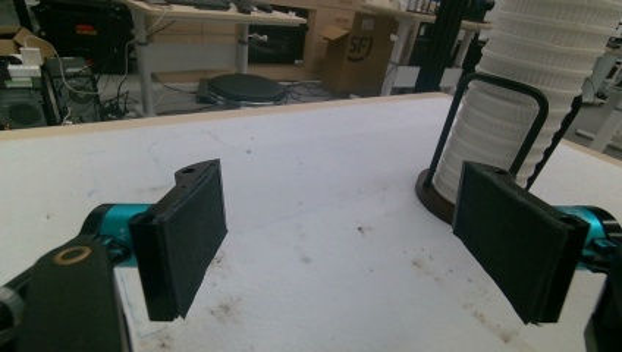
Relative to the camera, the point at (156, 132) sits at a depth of 35 cm.
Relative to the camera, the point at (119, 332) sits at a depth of 4 cm.
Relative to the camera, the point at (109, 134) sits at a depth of 34 cm.
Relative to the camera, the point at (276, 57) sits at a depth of 270 cm.
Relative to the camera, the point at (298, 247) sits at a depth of 23 cm.
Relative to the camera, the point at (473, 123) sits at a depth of 27 cm.
